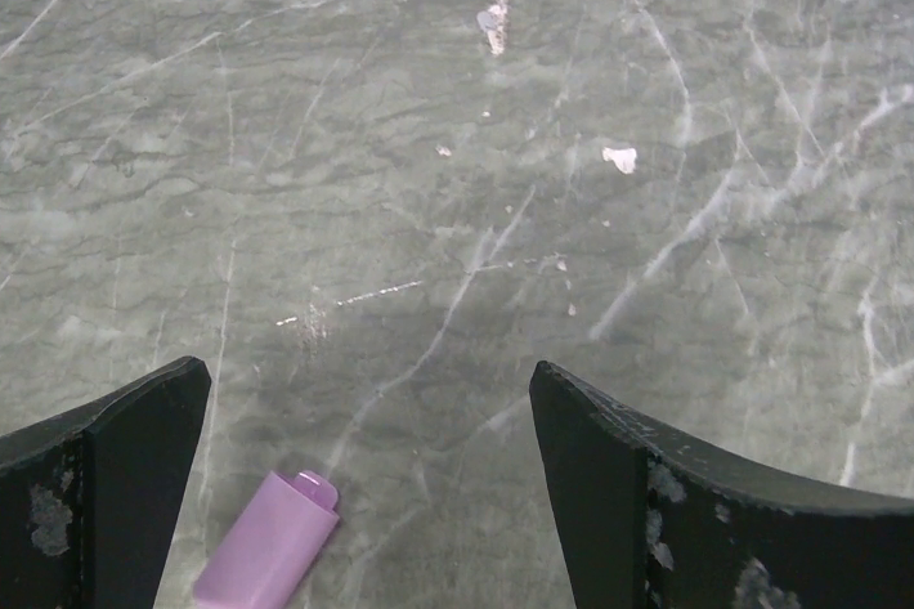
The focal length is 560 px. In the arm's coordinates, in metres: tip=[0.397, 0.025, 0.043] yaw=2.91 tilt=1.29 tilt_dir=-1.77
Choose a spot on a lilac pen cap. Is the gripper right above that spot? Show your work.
Lilac pen cap: at (265, 554)
Where the gripper would land: (380, 395)
Gap right in the image ≈ -0.027 m
Gap up in the image ≈ -0.045 m
Image right, in the arm's axes = (cos(yaw), sin(yaw)) = (cos(2.91), sin(2.91)) = (-0.973, 0.230)
Image up, in the arm's axes = (-sin(yaw), cos(yaw)) = (-0.230, -0.973)
Move = gap right · image right + gap up · image up = -0.027 · (-0.973, 0.230) + (-0.045) · (-0.230, -0.973) = (0.037, 0.038) m
New position = tip + move = (0.397, 0.025) + (0.037, 0.038) = (0.434, 0.063) m
Distance to move = √(0.037² + 0.038²) = 0.053 m
Lined up (within 0.02 m)? 0.053 ≥ 0.02, so no
